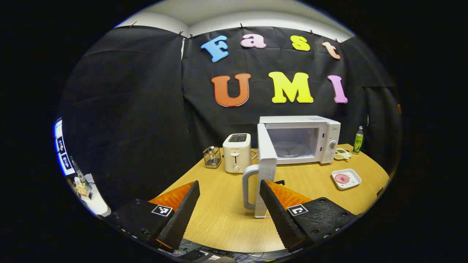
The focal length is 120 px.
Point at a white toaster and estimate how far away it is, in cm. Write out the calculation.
Location: (236, 144)
Endpoints: (223, 153), (250, 152)
Span in the image = sqrt((250 - 223)^2 + (153 - 152)^2) = 27 px
Real span ≈ 11.1 cm
Depth = focal length * real span / span in the image = 120 * 11.1 / 27 = 49.3 cm
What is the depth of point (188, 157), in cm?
86.1
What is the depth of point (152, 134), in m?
0.632
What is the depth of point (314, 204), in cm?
6.3
